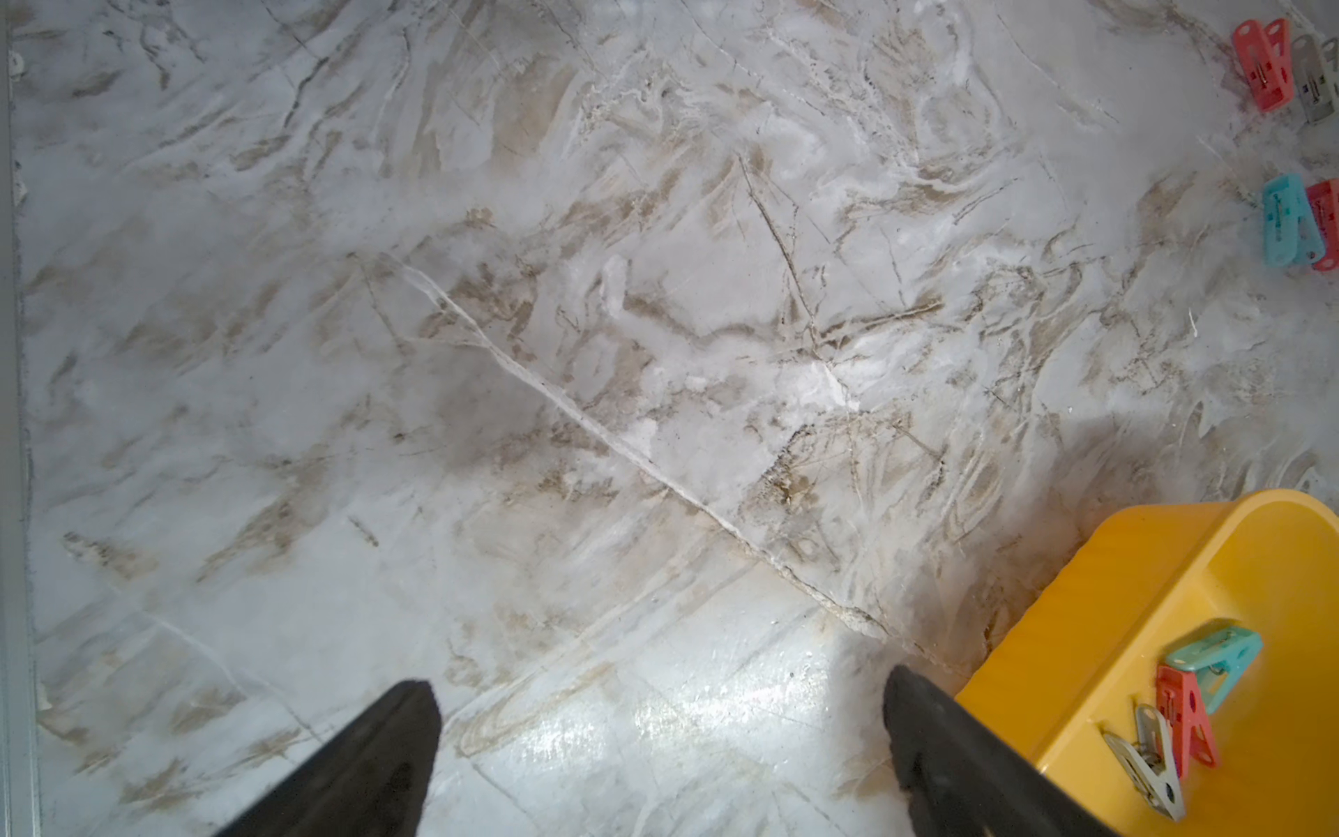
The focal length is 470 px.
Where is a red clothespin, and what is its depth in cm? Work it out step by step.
Location: (1183, 710)
Edge pixels: (1170, 667), (1196, 758)
Size in the image = sqrt((1196 - 1170)^2 + (758 - 667)^2) = 95 px
Real size ≈ 5.4 cm
Distance from the camera = focal length * real size / size in the image = 470 * 5.4 / 95 = 26.7 cm
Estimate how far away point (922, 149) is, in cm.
27.1
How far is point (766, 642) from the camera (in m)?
0.236
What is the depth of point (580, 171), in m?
0.236
